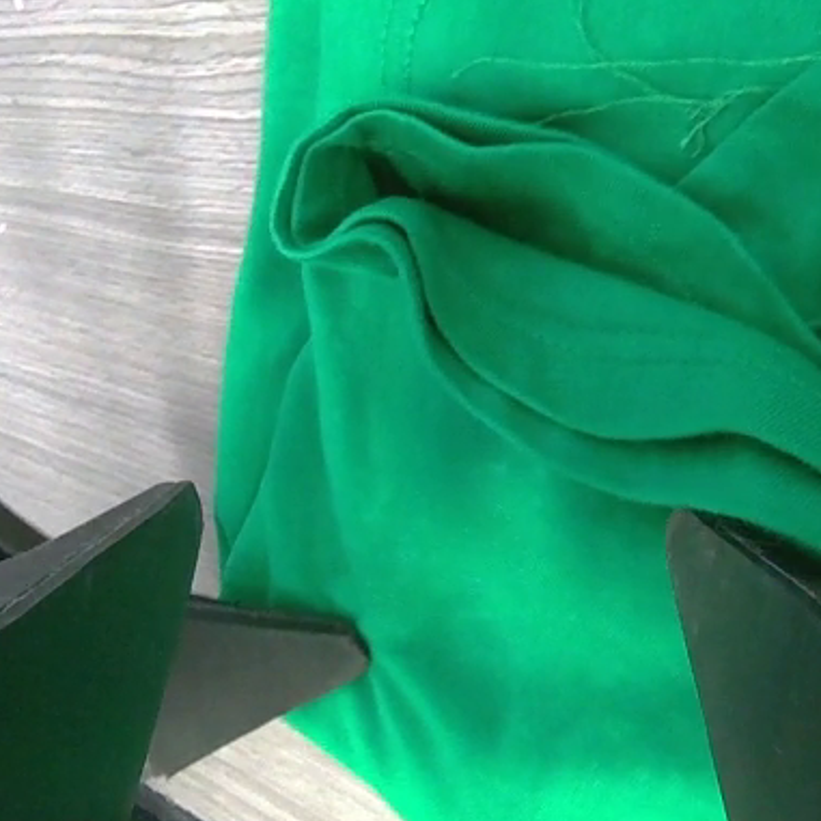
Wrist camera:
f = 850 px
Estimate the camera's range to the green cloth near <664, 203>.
13.5cm.

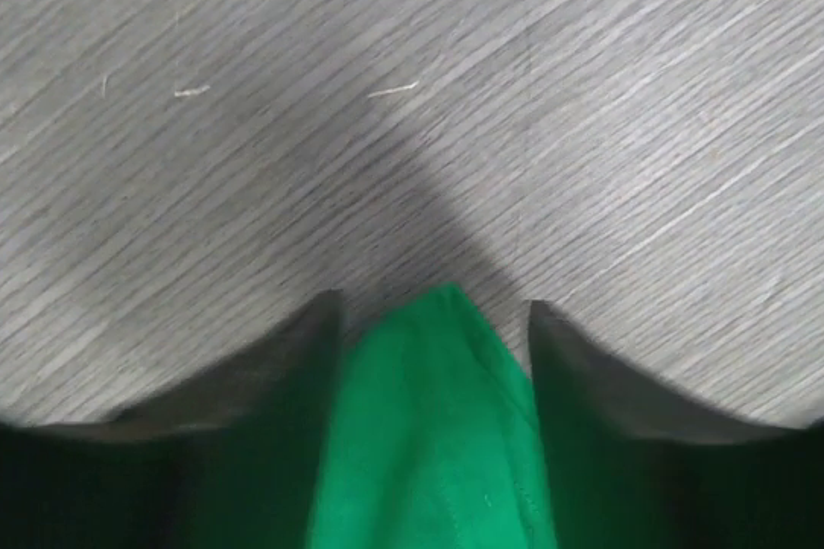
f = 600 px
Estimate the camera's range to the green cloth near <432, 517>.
16.6cm.

